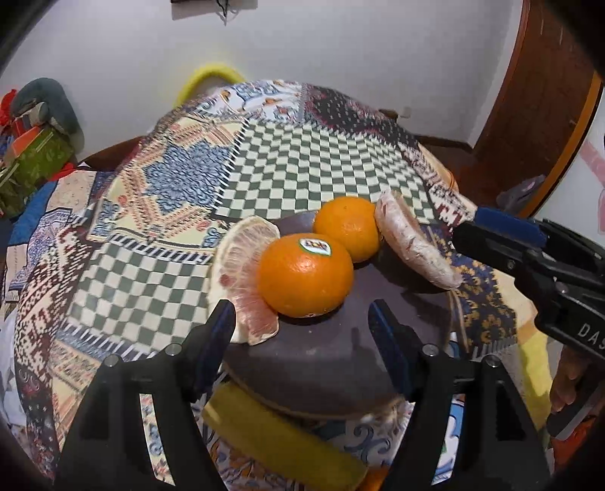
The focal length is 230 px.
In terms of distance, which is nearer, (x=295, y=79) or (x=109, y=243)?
(x=109, y=243)

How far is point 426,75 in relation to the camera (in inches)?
42.21

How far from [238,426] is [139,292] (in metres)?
0.146

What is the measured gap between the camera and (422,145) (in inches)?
61.83

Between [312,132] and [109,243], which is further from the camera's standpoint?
[312,132]

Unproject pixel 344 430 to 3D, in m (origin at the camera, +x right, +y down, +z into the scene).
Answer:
(0.028, 0.128, 0.119)

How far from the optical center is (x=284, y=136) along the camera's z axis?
32.4cm

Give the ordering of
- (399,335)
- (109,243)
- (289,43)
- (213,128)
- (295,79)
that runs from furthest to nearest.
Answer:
(295,79) → (289,43) → (213,128) → (109,243) → (399,335)

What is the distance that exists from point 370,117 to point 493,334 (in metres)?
0.426

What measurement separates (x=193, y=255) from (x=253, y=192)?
0.105m

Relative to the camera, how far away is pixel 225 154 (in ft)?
0.953

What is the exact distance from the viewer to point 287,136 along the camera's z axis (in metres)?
0.324

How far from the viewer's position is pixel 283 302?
14.2cm

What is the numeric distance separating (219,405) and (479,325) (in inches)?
8.57

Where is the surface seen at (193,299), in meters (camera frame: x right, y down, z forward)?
(-0.092, 0.046, 0.175)

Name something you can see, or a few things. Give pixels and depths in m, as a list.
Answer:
- stickered orange (305, 279): 0.138 m
- pomelo wedge (242, 279): 0.167 m
- dark plate (321, 363): 0.148 m
- banana (280, 442): 0.091 m

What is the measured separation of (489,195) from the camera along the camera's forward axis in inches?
52.21

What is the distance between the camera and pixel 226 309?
0.101 metres
